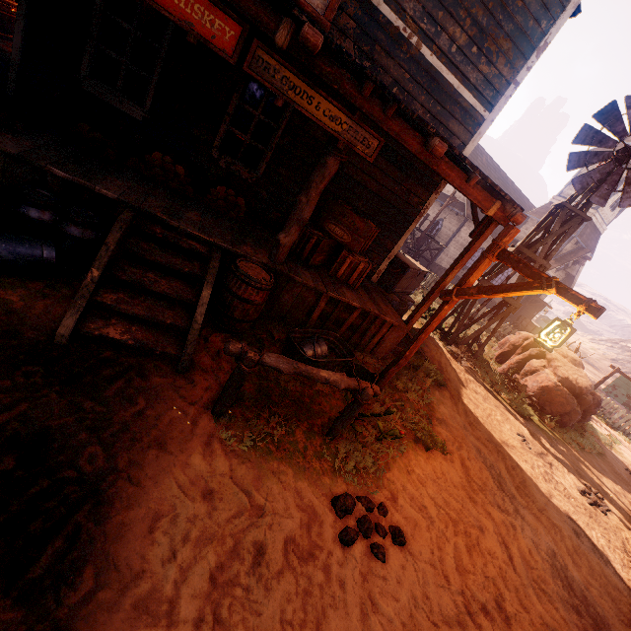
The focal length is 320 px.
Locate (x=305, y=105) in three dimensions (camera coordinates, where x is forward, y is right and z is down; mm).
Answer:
(3883, -127, -2591)

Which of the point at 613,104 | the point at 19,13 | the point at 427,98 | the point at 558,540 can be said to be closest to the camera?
the point at 19,13

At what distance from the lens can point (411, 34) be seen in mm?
5289

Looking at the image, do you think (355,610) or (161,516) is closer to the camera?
(161,516)

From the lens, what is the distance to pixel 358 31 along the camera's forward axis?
202 inches

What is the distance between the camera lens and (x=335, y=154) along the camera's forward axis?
4.34m

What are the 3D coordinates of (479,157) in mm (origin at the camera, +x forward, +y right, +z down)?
(25891, 13471, -12986)

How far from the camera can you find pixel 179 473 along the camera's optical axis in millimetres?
2748

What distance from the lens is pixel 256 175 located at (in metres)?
5.97

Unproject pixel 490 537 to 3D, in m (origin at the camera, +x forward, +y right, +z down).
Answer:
(4.25, 2.36, 2.99)

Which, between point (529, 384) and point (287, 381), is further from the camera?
point (529, 384)

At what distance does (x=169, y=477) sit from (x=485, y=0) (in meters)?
8.20

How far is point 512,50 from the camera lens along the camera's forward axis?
5762 mm

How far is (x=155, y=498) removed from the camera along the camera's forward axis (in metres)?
2.51

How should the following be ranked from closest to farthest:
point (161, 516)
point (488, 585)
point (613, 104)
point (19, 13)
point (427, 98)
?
point (161, 516)
point (488, 585)
point (19, 13)
point (427, 98)
point (613, 104)

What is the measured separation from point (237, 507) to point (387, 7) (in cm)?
722

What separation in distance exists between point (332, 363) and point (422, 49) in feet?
18.3

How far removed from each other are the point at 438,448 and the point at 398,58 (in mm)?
6700

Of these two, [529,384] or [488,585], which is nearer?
[488,585]

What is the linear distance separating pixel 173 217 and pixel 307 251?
2336 mm

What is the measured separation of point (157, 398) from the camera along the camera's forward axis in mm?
3227

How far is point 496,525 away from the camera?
456 centimetres

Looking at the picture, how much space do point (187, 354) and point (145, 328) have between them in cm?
58
